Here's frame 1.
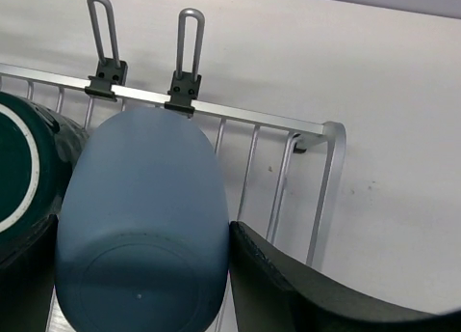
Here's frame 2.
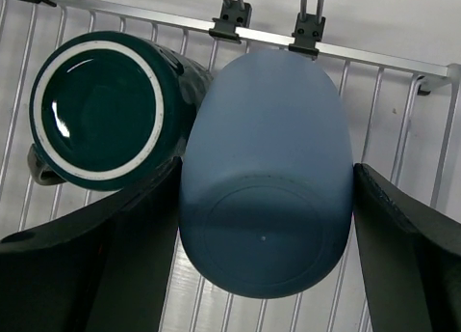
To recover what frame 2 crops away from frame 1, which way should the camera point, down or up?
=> up
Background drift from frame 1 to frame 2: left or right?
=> right
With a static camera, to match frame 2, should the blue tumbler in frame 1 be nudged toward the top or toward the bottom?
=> toward the top
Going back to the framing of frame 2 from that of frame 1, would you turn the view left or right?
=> left
